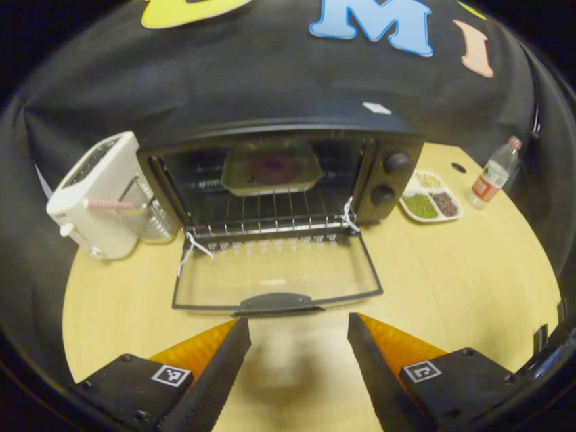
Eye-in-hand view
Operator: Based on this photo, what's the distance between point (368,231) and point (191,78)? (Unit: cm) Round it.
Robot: ~54 cm
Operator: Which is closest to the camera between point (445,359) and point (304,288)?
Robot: point (445,359)
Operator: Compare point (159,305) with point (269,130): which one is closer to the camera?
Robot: point (269,130)
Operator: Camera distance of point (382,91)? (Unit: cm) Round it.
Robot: ~45 cm
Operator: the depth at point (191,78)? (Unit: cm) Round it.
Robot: ~37 cm
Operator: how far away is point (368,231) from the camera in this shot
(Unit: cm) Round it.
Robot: ~35 cm
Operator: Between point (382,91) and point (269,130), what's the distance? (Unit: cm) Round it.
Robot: ~46 cm
